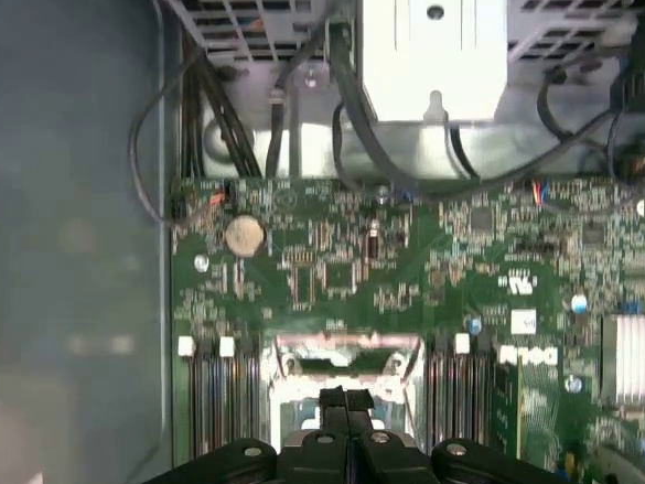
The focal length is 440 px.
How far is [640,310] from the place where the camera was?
8.87 inches

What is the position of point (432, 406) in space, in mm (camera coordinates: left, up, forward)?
(-58, -87, 230)

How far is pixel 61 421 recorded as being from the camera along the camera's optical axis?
0.461ft

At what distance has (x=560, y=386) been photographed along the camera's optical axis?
22.9 centimetres

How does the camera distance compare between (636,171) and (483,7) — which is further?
(636,171)

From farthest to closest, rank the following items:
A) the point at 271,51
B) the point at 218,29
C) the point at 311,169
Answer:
the point at 311,169 → the point at 271,51 → the point at 218,29

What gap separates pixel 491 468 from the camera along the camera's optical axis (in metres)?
0.101

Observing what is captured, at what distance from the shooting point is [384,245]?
0.229 meters

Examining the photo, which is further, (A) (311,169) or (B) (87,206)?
(A) (311,169)

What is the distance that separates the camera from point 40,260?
0.130 meters

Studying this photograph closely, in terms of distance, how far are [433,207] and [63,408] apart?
0.183 m

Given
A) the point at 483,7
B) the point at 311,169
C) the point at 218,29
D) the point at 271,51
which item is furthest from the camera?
the point at 311,169

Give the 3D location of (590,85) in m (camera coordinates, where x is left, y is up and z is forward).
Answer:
(-0.149, 0.087, 0.240)

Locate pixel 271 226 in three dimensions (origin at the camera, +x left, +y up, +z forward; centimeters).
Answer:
(2.7, 0.8, 23.0)

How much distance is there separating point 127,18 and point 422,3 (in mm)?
126

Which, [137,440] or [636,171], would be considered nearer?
[137,440]

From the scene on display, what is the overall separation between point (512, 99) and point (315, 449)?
21.4 cm

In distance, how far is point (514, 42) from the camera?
20.8 cm

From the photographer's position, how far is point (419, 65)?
0.145 meters

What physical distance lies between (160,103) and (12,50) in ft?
0.333

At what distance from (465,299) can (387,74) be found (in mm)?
132

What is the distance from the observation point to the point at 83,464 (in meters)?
0.154

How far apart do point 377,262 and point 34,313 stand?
15.3cm
